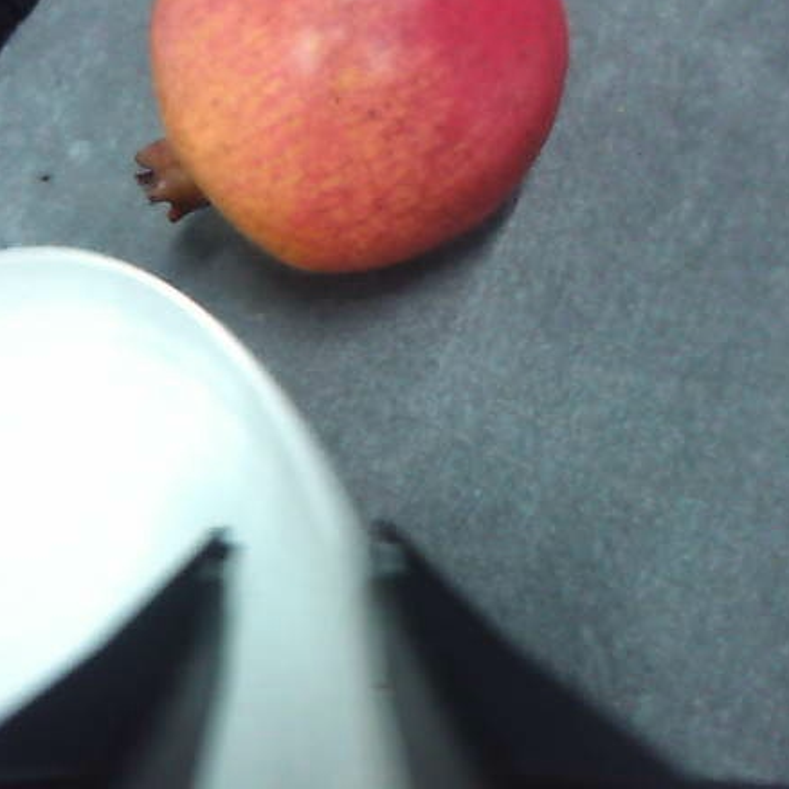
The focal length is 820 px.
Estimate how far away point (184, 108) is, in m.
0.148
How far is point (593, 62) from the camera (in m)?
0.189
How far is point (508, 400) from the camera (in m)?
0.167
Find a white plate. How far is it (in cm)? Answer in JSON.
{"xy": [2, 456], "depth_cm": 20.5}
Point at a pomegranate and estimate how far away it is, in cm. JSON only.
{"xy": [359, 78], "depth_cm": 13.4}
